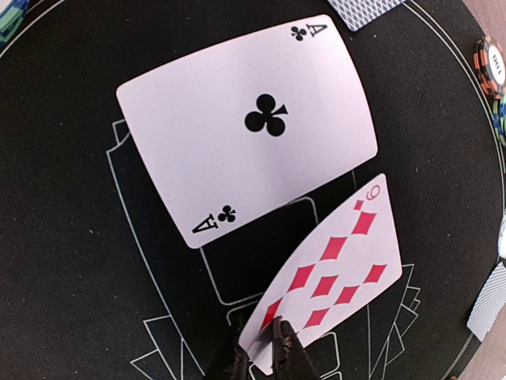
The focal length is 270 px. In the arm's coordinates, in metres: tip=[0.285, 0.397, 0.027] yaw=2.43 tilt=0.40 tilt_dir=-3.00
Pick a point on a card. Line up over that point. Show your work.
Card: pixel (247, 123)
Spot straight below the gripper: (254, 317)
Gap right in the picture ≈ -0.002 m
Gap up in the picture ≈ 0.076 m
Picture right, in the arm's axes = (cos(yaw), sin(yaw)) = (cos(2.43), sin(2.43)) = (-0.757, 0.653)
Picture up, in the arm's axes = (-sin(yaw), cos(yaw)) = (-0.653, -0.757)
Move = gap right × picture right + gap up × picture up = -0.002 × (-0.757, 0.653) + 0.076 × (-0.653, -0.757) = (-0.048, -0.059) m
Goal = tip + move = (0.285, 0.397) + (-0.048, -0.059) = (0.237, 0.338) m
Distance to move = √((-0.048)² + (-0.059)²) = 0.076 m
Lined up to begin with (within 0.02 m)? 0.076 ≥ 0.02, so no
